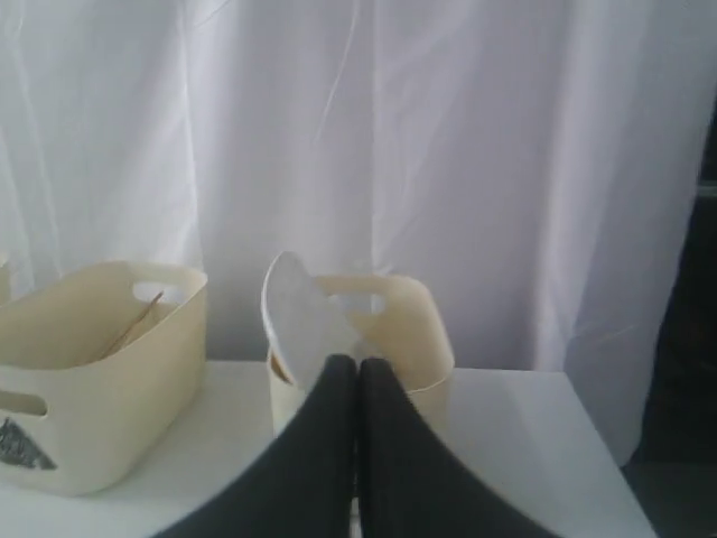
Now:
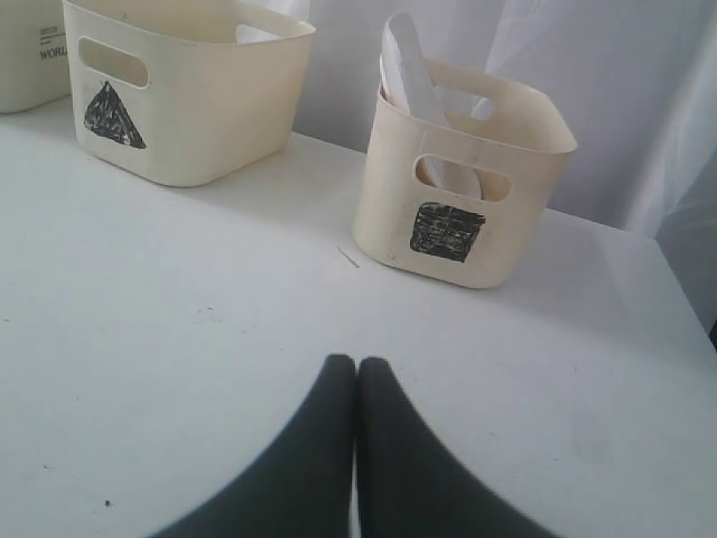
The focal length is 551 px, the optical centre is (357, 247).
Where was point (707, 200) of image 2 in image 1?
[595, 320]
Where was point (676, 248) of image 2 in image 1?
[586, 366]
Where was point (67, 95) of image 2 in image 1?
out of view
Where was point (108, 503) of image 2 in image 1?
out of view
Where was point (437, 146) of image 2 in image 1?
hidden
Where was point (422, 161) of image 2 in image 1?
hidden
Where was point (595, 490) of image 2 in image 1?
out of view
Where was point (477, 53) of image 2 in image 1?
[357, 250]
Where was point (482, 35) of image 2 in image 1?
[356, 235]
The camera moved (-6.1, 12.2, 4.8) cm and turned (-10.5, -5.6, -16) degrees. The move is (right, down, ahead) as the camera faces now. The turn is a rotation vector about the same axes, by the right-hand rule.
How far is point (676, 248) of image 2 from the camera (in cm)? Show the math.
Same point in image 1: (586, 366)
Lens distortion: small
Corrected for the turn = (586, 366) rotated by (10.5, 5.6, 16) degrees = (614, 333)
Disparity in y = 333 − 248 = 85 px
Pixels from centre = 333 − 247 = 86 px
Depth = (focal length × move down − pixels from centre × move ahead) ÷ disparity = (551 × 12.2 − 86 × 4.8) ÷ 85 = (6722.2 − 412.8) ÷ 85 = 6309.4 ÷ 85 = 74.2 cm
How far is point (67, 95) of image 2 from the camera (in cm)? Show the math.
Same point in image 1: out of view, so can't triangulate
Estimated depth ≈ 68.2 cm
